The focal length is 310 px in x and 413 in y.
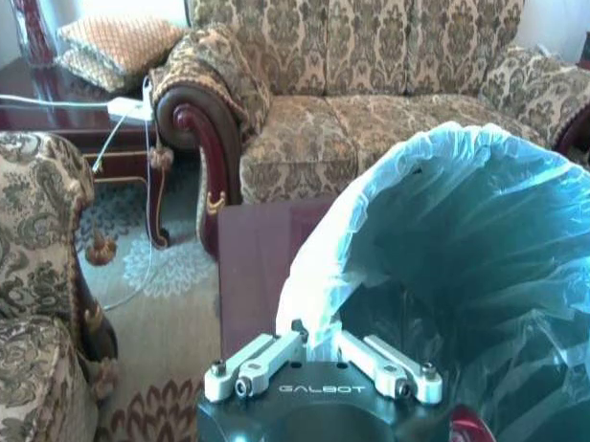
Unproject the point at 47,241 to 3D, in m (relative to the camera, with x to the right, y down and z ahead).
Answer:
(-0.589, 0.037, 0.737)

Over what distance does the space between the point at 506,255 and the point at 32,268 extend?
92.6 centimetres

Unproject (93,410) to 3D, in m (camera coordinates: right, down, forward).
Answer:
(-0.614, 0.434, 0.939)

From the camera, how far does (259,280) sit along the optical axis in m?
0.755

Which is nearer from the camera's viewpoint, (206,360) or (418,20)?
(206,360)

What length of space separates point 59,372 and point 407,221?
30.73 inches

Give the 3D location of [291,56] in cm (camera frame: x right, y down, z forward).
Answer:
(-1.8, -68.9, 173.8)

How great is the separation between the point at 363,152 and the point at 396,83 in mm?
713

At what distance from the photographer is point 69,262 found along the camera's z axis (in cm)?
76.1

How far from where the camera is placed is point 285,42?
1712 mm

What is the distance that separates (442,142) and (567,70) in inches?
82.20

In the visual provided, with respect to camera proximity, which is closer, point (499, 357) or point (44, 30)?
point (499, 357)

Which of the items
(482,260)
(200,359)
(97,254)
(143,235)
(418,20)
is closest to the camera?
(482,260)

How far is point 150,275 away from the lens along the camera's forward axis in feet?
4.753

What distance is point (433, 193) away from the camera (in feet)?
0.734

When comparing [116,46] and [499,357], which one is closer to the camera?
[499,357]

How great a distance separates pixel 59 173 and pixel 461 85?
213.1 centimetres

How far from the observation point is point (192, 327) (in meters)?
1.274

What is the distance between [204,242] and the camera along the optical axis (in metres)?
1.468

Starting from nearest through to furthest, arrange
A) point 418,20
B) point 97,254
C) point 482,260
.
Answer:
point 482,260
point 97,254
point 418,20

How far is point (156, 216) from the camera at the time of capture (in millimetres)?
1442

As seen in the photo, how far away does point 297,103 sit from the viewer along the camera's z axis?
1.684 meters

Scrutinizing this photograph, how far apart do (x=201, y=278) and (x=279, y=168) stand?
1.755 ft
